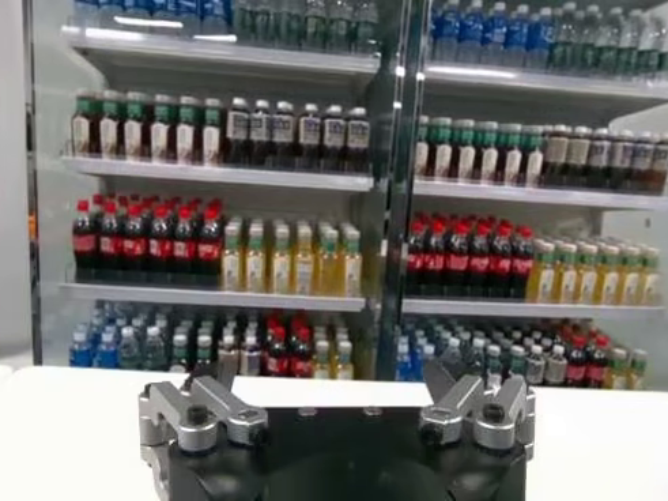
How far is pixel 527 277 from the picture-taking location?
1.455m

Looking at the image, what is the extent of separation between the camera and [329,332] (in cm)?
151.7

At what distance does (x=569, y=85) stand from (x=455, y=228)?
1.751ft

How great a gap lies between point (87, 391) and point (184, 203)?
1.035 metres

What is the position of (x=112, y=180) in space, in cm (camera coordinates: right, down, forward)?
(-76.6, -24.1, 149.9)

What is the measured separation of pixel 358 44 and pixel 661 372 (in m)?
1.433

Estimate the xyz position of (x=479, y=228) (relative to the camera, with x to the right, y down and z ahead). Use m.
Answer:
(0.457, -0.070, 1.454)

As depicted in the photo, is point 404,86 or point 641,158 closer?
point 404,86

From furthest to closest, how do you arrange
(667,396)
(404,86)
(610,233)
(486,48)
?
(610,233) > (486,48) > (404,86) > (667,396)

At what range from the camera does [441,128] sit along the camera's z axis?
53.69 inches

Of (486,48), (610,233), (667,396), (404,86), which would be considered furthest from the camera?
(610,233)

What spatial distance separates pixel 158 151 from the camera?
1.238 meters

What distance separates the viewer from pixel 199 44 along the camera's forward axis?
1.229m

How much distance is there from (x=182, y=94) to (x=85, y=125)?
0.362m

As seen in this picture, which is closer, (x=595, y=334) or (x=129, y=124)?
(x=129, y=124)

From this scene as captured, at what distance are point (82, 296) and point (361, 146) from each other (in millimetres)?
918

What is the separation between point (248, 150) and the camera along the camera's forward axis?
1293 millimetres

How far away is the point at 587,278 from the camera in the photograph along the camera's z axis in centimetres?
146.8

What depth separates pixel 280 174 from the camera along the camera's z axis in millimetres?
1273

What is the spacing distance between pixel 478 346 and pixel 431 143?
639 millimetres

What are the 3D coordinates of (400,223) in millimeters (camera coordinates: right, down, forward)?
(179, -71, 1240)

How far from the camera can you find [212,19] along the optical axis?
4.066 ft

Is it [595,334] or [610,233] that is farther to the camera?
[610,233]
